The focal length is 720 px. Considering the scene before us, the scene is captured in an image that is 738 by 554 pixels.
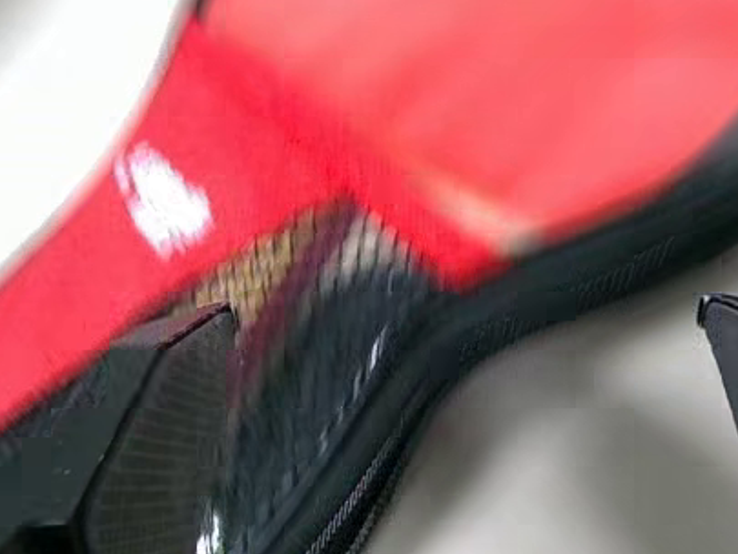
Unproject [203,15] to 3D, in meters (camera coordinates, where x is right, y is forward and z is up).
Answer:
(-0.045, 0.195, 0.071)

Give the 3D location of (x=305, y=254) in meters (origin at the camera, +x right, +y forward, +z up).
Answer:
(-0.013, 0.146, 0.005)

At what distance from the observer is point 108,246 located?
182 mm

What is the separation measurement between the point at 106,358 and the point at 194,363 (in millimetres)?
11

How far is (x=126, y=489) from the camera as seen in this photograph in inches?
2.65

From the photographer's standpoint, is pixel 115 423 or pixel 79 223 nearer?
pixel 115 423

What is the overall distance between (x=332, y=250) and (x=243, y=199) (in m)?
0.03

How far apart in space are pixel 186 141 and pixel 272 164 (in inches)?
1.21

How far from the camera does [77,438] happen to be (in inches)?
2.64

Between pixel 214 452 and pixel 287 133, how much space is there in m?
0.09

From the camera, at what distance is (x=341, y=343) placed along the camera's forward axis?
13.4 centimetres

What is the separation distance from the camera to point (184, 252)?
6.57 inches

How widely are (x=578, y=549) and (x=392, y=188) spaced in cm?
7.4

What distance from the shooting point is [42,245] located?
195 mm

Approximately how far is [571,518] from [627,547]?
10 millimetres

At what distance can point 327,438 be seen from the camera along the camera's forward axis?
128 mm

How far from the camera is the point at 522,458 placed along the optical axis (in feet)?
0.43

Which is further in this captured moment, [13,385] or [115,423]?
[13,385]

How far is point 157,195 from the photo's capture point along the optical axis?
0.18 m

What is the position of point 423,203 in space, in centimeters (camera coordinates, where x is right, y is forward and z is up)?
(1.1, 13.7, 1.4)
